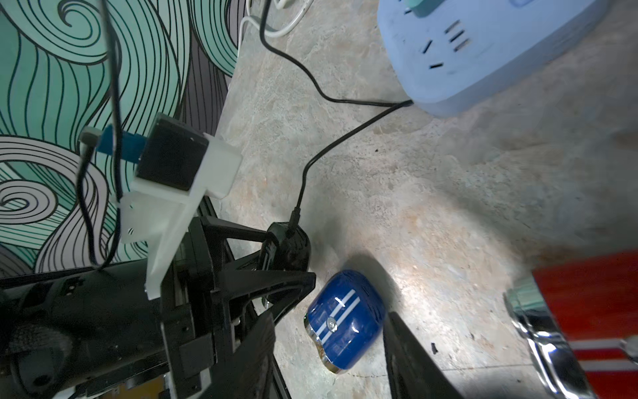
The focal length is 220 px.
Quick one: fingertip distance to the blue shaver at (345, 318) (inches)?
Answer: 3.2 inches.
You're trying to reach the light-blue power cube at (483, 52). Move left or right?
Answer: Right.
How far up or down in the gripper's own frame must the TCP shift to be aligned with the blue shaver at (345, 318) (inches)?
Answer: Down 2.5 inches.
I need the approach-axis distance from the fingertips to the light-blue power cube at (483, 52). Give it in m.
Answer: 0.068 metres.
